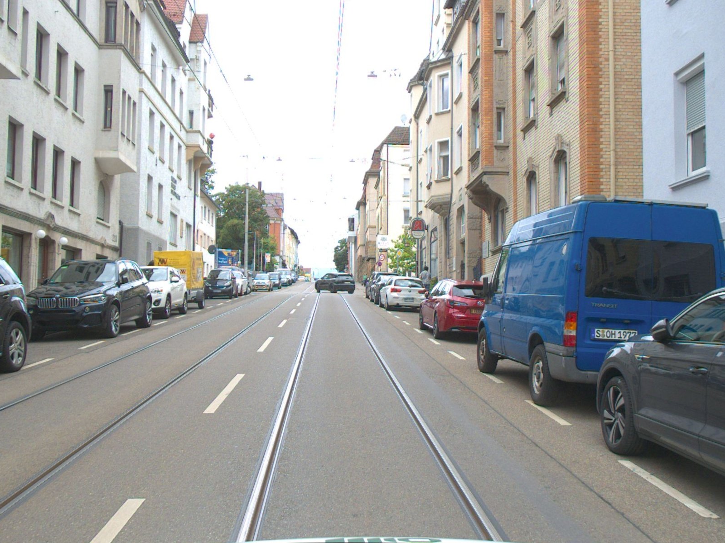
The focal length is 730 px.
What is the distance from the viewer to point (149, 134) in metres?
35.9

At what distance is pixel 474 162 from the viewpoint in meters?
26.8

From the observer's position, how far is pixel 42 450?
20.0 ft

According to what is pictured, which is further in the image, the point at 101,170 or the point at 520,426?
the point at 101,170

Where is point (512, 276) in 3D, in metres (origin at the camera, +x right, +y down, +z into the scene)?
(2.17, 0.07, 10.67)

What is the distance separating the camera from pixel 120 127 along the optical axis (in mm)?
27835

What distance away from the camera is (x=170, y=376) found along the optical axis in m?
10.4

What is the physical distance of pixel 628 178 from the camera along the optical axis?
17.5 m

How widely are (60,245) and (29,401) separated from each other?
16.8 m

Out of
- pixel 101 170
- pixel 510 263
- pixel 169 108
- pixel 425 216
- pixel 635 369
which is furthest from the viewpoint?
pixel 425 216

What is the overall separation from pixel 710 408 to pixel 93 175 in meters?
25.9

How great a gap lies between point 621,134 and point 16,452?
14.7 metres

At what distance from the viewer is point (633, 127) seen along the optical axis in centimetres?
1756

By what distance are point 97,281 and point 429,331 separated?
8.96m

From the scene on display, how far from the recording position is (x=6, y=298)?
10.5 meters

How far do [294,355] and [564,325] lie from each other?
6241 mm

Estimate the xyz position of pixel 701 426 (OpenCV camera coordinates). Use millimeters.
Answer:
(2420, 1052, 5288)

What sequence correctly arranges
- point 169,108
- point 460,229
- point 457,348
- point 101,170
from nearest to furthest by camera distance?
point 457,348 → point 101,170 → point 460,229 → point 169,108

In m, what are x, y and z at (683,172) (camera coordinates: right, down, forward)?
(5.71, -1.68, 13.14)

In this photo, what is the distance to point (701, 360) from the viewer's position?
5312mm

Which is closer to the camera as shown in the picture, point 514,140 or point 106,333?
point 106,333

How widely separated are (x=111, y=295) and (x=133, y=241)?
19.0 meters

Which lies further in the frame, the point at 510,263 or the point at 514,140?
the point at 514,140
